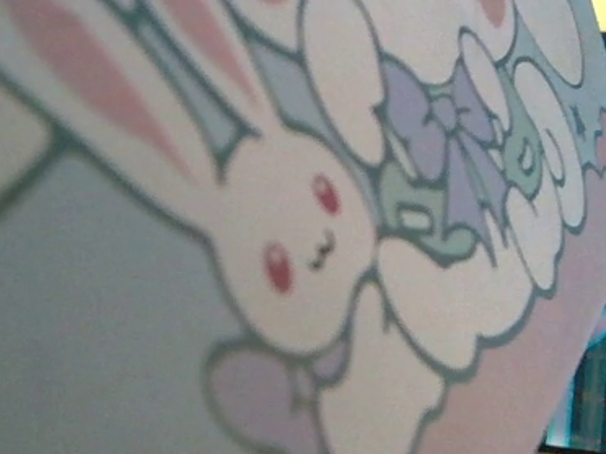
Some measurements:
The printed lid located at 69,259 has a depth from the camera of 0.040 meters.
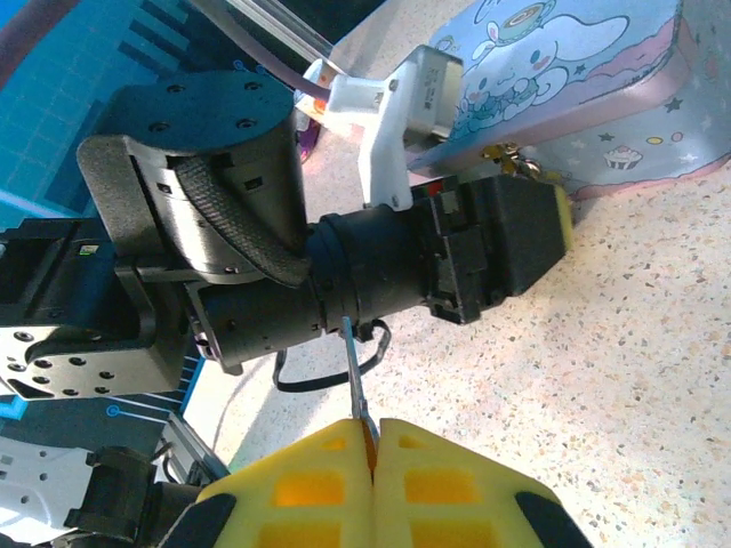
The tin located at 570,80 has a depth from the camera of 0.199 meters.
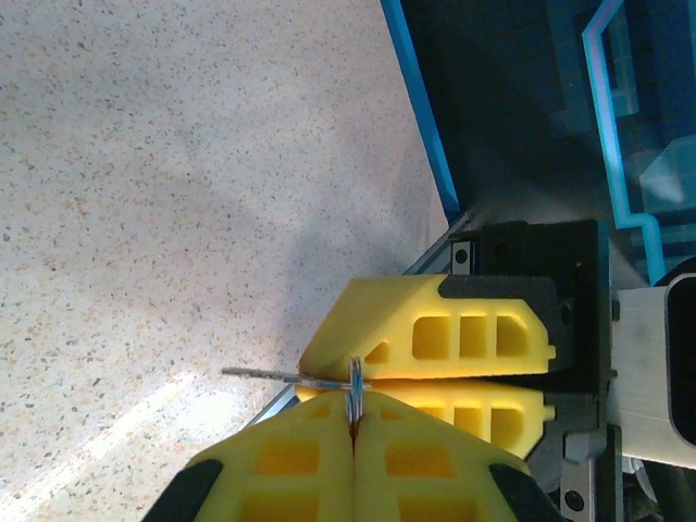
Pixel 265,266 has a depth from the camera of 0.360 meters.
